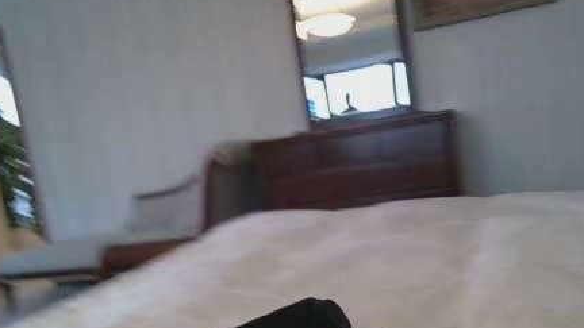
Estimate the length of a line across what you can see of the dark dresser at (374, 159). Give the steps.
Actual size ≈ 109.1 cm
Endpoints: (260, 172), (454, 151)
Size in the image = √((454 - 260)² + (172 - 151)²) = 195 px
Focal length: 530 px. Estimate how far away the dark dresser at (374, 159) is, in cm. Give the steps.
Distance from the camera = focal length · actual size / size in the image = 530 · 109.1 / 195 = 296.5 cm
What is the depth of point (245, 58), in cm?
344.0
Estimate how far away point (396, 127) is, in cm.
280.2
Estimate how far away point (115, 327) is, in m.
0.614
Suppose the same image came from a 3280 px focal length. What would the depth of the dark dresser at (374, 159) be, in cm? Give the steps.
Distance from the camera = focal length · actual size / size in the image = 3280 · 109.1 / 195 = 1835.1 cm
